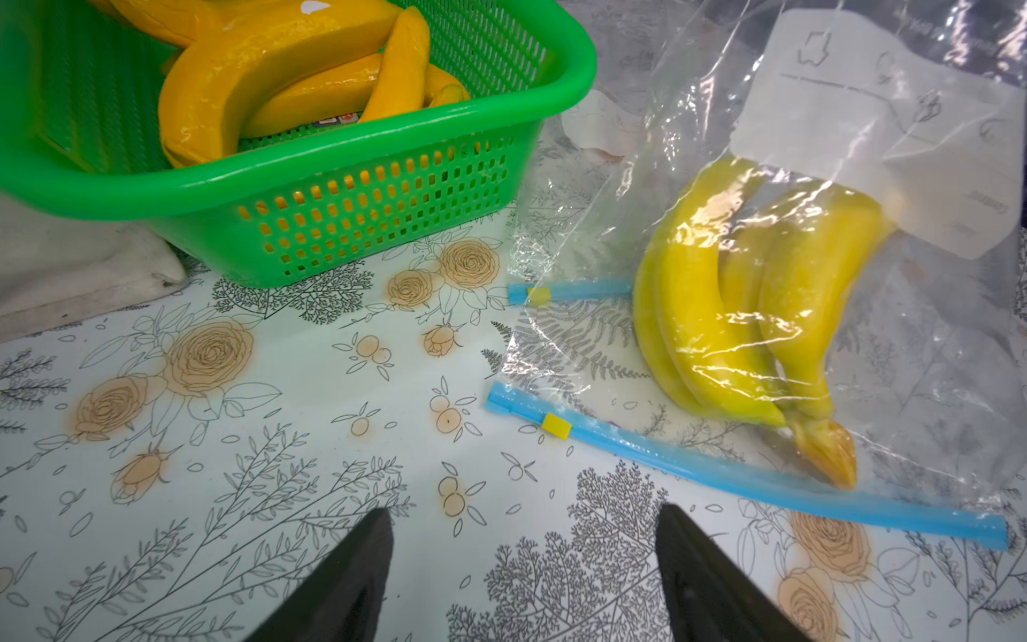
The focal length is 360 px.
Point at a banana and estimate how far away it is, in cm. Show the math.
Location: (711, 357)
Edge pixels: (702, 170), (724, 414)
Span in the image = √((724 - 702)² + (414 - 170)²) = 245 px
Physical span ≈ 11.2 cm
Depth = focal length × physical span / span in the image = 360 × 11.2 / 245 = 16.5 cm
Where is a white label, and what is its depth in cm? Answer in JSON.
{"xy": [857, 114], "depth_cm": 14.3}
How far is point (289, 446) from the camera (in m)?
0.171
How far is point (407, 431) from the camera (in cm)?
18.1
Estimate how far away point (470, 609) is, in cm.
14.8
